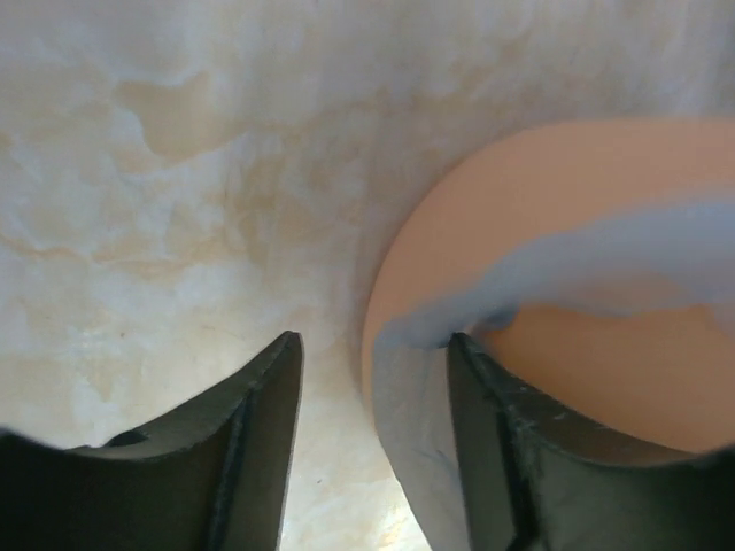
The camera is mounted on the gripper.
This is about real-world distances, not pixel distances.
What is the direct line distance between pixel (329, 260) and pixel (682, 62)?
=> About 9.4 in
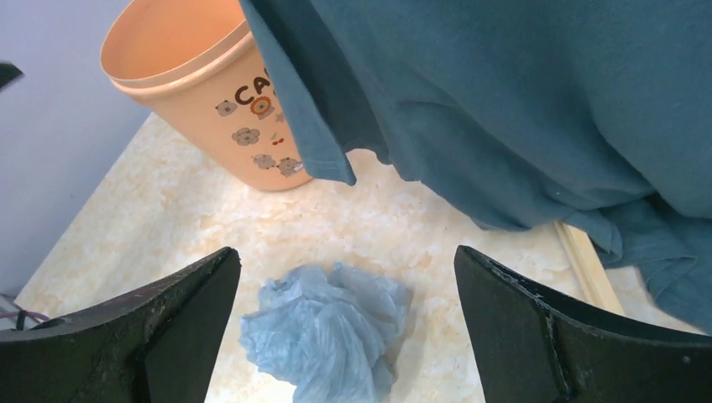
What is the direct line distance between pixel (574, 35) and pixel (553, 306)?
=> About 6.5 in
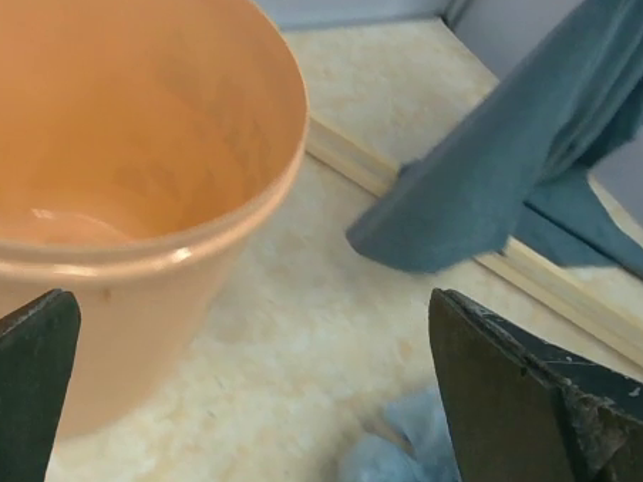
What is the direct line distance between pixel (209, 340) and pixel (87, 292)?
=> About 10.5 in
